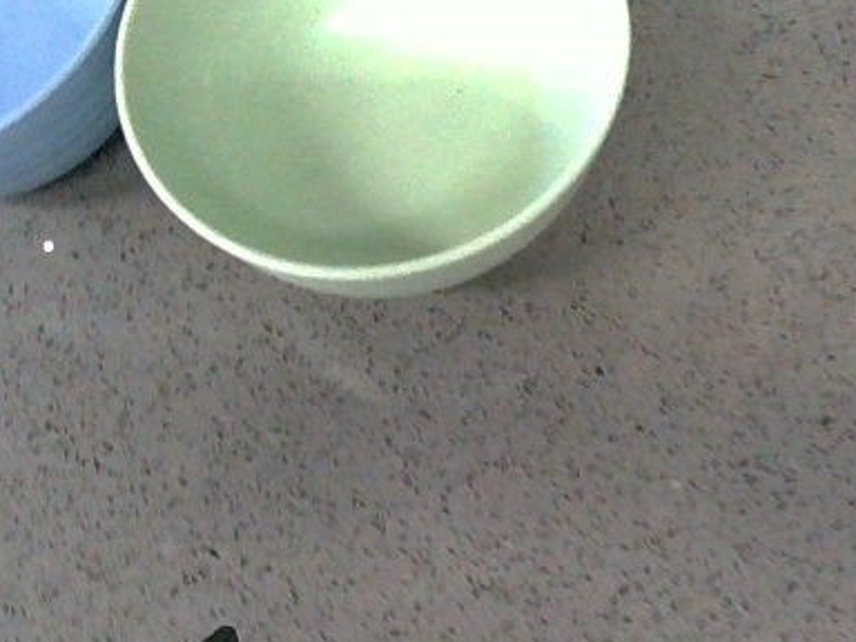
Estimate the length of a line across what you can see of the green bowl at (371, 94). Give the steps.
Real span: about 12.9 cm
Edge pixels: (119, 101), (618, 101)
Span in pixels = 618 - 119 = 499 px
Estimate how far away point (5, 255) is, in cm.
28.4
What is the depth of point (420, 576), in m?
0.254
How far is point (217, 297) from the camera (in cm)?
27.7
